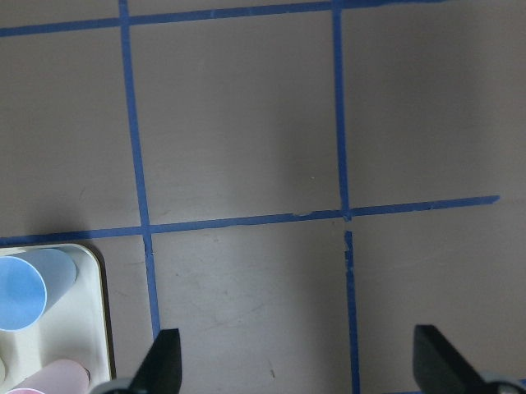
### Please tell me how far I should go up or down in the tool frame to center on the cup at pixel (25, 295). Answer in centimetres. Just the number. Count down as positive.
7.6

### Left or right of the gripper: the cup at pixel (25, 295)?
left

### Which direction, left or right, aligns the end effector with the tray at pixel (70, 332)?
left

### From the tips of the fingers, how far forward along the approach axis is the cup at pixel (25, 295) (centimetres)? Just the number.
24.1

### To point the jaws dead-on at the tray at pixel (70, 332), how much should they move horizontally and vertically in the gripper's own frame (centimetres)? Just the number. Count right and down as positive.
(-25.3, 14.0)

